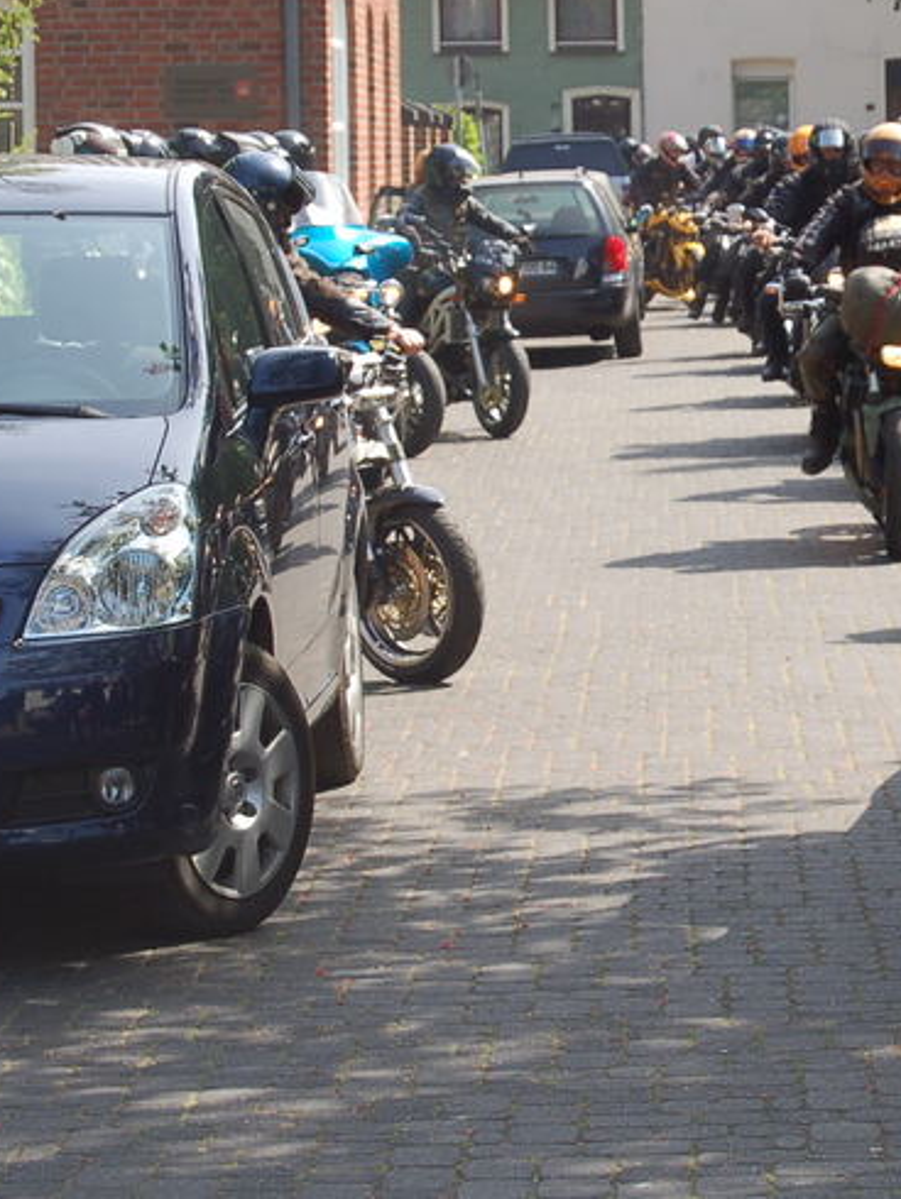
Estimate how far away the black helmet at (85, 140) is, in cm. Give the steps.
Opposite edges: (50, 143), (129, 145)
True size ≈ 33.0 cm
Size in the image = √((129 − 50)² + (145 − 143)²) = 79 px
Focal length ≈ 3700 px
Depth = focal length × true size ÷ size in the image = 3700 × 33.0 ÷ 79 = 1545.6 cm
